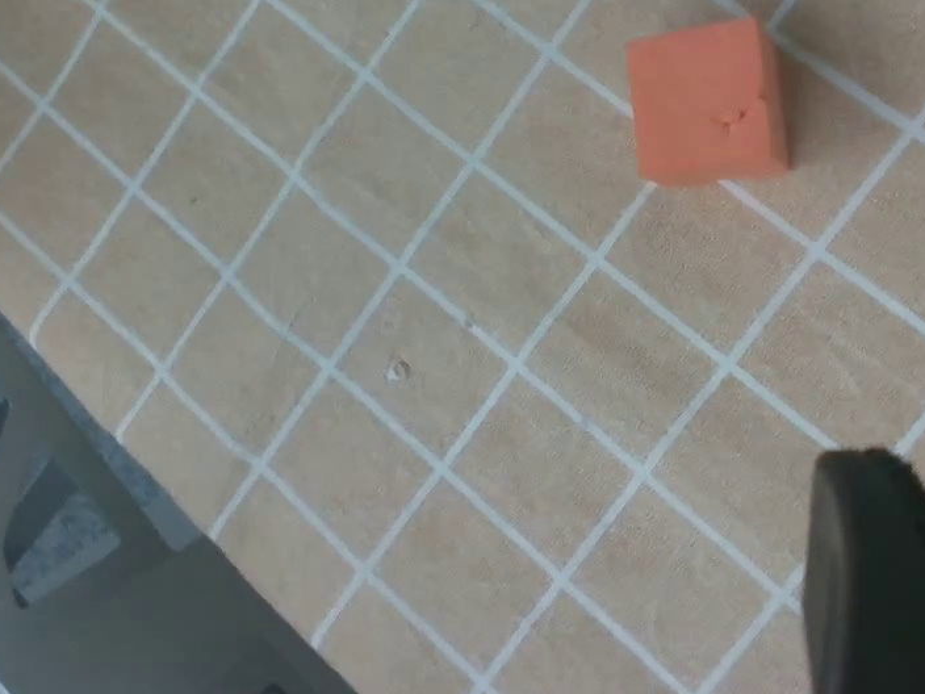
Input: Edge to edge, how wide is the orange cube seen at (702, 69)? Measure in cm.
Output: ~3.6 cm
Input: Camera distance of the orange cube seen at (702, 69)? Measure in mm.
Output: ~301 mm
